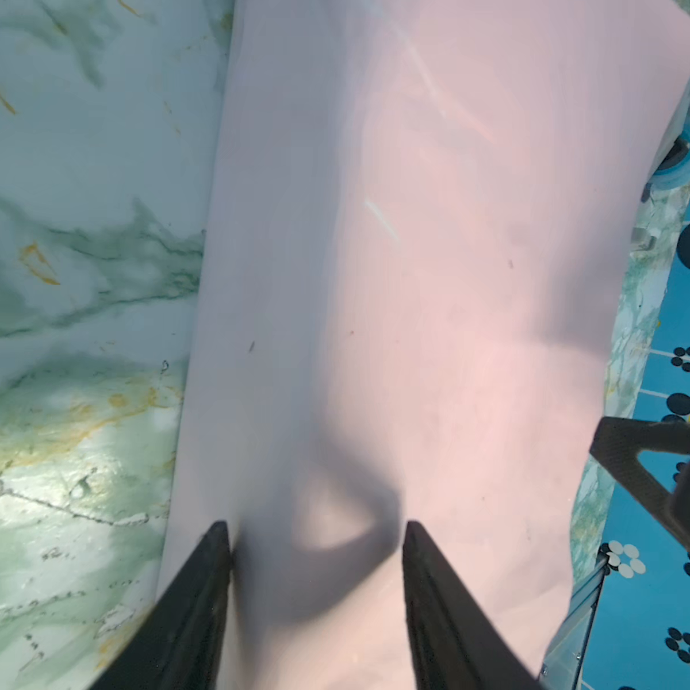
The remaining forward travel before the fingers are even with the paper at (438,142) is 21 mm.
The in-plane displacement between the gripper axis and the paper at (438,142) amounts to 25 mm to the right and 83 mm up.
